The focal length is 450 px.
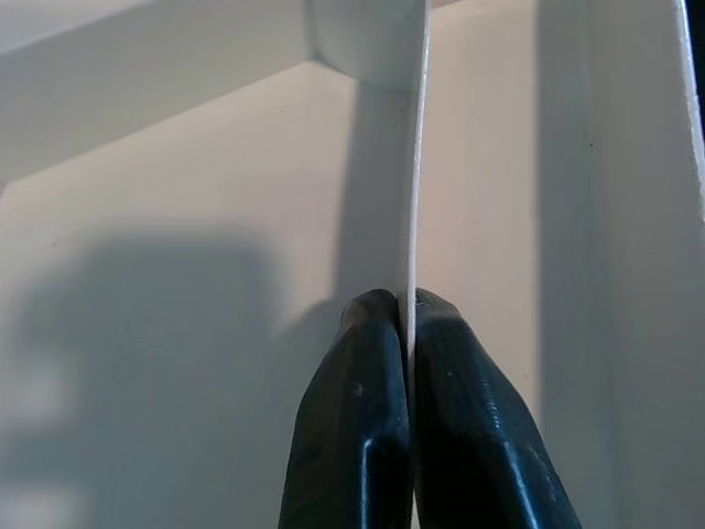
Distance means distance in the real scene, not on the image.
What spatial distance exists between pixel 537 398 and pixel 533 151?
69 mm

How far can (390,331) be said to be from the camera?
0.075 metres

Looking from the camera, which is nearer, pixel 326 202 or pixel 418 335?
pixel 418 335

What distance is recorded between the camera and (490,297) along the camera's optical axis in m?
0.110

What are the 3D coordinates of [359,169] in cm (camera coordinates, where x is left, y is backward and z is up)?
(0.0, -13.0, 2.8)

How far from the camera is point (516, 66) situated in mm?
143

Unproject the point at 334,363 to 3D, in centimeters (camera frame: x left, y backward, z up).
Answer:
(0.4, -6.7, -1.5)

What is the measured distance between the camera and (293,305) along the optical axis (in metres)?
0.119

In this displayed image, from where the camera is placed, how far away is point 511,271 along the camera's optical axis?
0.116 metres

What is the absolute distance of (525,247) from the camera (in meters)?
0.120

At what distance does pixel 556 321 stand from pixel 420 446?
6.3 cm

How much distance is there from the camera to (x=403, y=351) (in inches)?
2.94

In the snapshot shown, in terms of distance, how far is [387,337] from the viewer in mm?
72

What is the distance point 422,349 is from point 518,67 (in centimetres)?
11.3

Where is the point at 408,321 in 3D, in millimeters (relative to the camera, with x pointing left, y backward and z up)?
(-9, -77, -10)

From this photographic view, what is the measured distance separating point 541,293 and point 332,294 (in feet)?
0.176

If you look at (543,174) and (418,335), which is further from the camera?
(543,174)

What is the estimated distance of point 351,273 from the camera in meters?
0.118

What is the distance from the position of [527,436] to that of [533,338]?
0.178 ft

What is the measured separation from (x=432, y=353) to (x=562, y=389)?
0.182ft
